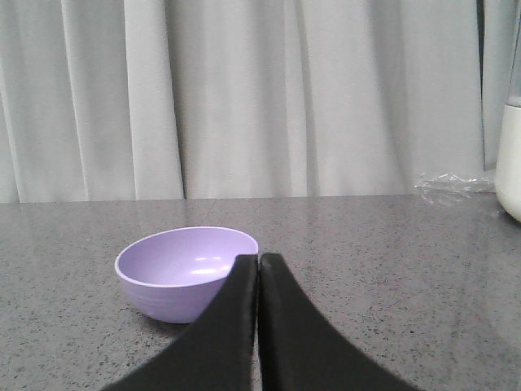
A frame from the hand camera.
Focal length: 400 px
Q1. Determine the left-right offset of the bowl from the fingertips. Answer in centimeters.
A1. 8.8 centimetres to the left.

Q2. The bowl: still ahead of the fingertips after they advance 60 centimetres in the direction they face? Reply YES or NO.
A2. NO.

